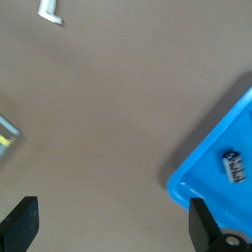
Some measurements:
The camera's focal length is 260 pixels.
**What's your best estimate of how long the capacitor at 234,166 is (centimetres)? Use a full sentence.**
Taking its longest dimension, the capacitor at 234,166 measures about 5.3 cm.

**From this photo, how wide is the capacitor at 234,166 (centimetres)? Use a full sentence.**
The real-world width of the capacitor at 234,166 is close to 3.0 cm.

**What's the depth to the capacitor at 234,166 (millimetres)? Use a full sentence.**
Seen from the camera, the capacitor at 234,166 lies at a depth of 419 mm.

